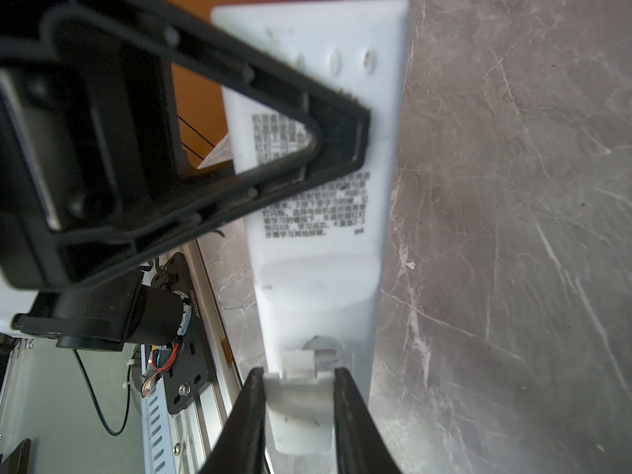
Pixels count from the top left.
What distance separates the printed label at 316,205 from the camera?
Around 8.0 centimeters.

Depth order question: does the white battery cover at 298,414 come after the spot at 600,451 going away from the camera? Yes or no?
No.

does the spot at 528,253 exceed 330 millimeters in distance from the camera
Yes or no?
No.

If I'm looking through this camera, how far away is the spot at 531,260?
Around 19.5 centimeters.

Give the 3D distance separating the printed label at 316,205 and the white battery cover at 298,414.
Around 7.5 centimeters.

